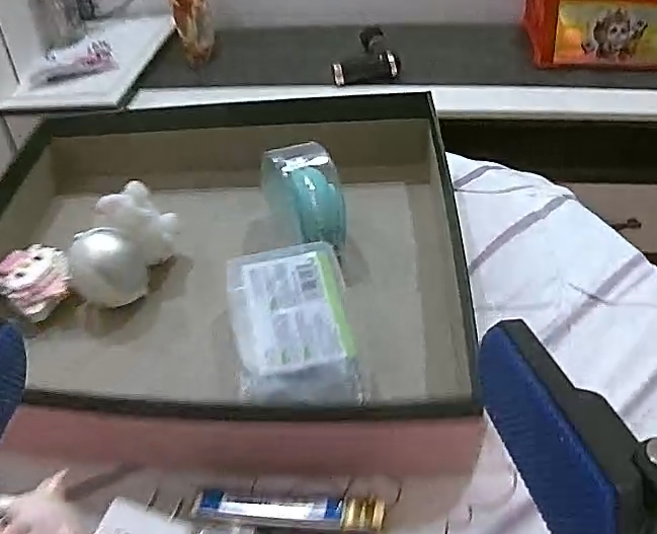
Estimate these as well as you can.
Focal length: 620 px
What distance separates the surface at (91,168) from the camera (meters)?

Roughly 0.439 meters from the viewpoint.

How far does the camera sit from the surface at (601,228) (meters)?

About 0.370 meters.

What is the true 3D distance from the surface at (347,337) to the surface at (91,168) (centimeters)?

About 25.8 centimeters apart.

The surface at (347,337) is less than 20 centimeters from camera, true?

nope

